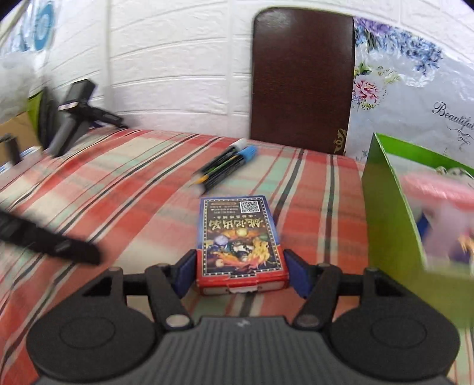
**Question:** What's the distance from my viewpoint to the green box? [m]
**Answer:** 0.135 metres.

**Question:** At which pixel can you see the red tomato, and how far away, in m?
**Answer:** Not in the image.

